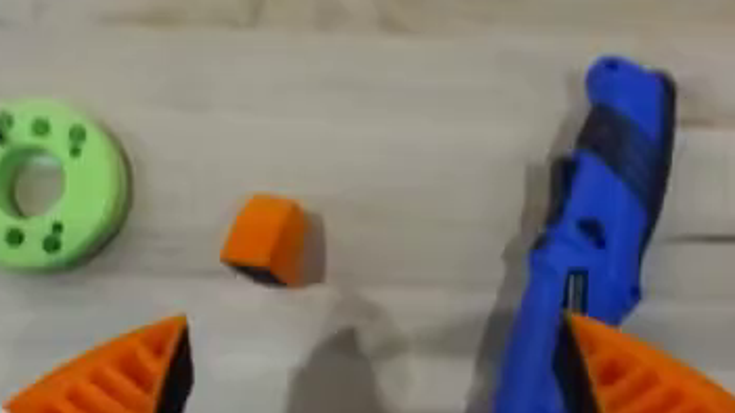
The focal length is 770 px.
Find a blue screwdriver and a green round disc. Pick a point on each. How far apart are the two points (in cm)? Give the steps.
Blue screwdriver: pixel (608, 181), depth ≈ 35.5 cm
Green round disc: pixel (26, 128), depth ≈ 38.4 cm
Difference across the image ≈ 28.4 cm
Depth difference = 38.4 - 35.5 = 2.9 cm
Total distance = √(difference across the image² + depth difference²) = √(28.4² + 2.9²) = 28.5 cm
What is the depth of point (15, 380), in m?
0.395
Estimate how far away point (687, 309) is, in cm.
38.5
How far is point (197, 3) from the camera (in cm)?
41.1
